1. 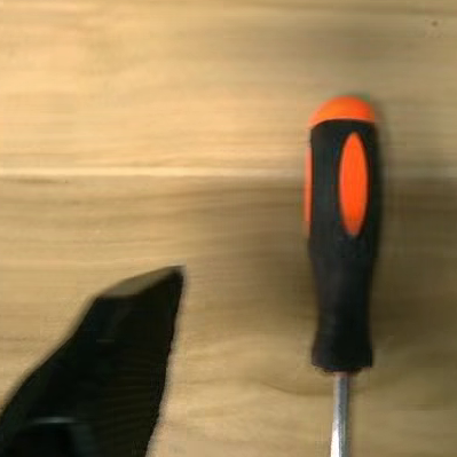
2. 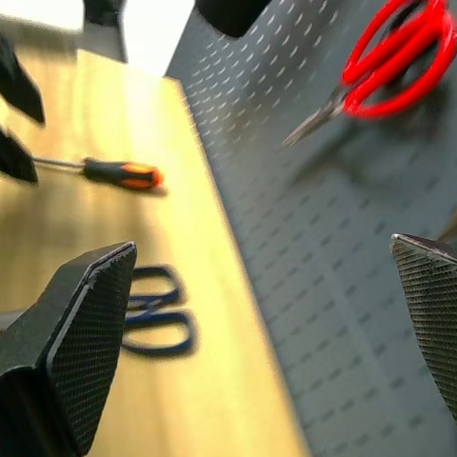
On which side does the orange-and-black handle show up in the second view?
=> left
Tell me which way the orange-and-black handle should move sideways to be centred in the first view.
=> left
